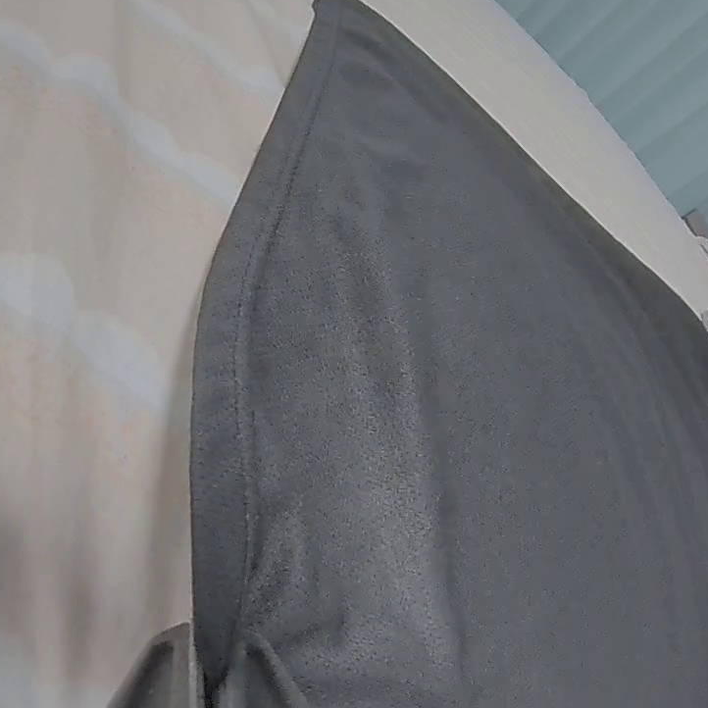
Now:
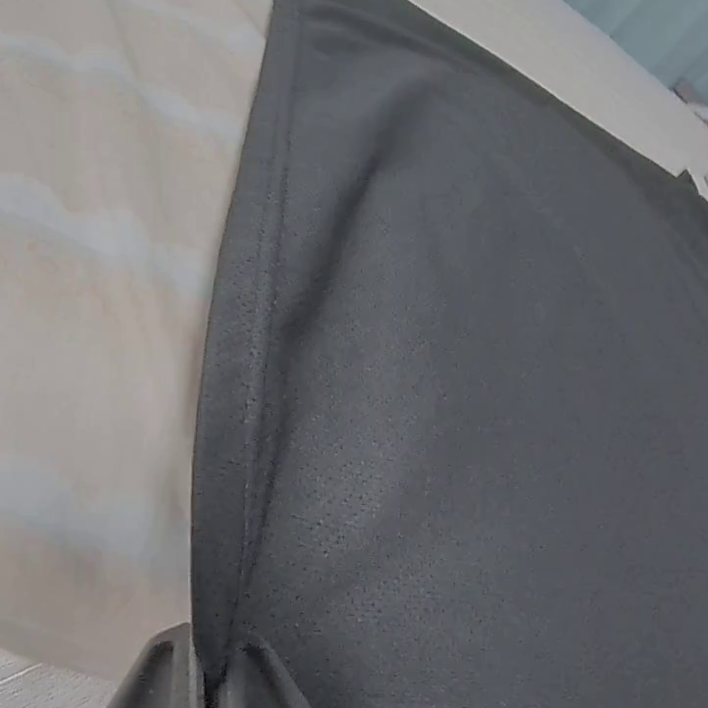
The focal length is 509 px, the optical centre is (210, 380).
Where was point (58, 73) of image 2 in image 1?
[32, 76]
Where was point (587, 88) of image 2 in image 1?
[605, 206]
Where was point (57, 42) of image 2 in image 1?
[44, 40]
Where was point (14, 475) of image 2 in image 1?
out of view
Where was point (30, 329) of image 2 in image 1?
out of view
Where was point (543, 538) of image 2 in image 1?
out of view
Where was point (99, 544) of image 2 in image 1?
out of view
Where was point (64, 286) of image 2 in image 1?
out of view
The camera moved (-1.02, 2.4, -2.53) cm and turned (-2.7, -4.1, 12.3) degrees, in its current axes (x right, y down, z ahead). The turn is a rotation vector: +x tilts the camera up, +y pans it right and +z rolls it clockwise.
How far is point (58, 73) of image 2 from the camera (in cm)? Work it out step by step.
In image 1: (32, 76)
Lens distortion: too large to triangulate
Depth by eye ≈ 16.9 cm
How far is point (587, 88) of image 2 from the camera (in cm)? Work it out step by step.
In image 1: (605, 206)
Lens distortion: too large to triangulate
Depth by eye ≈ 45.4 cm
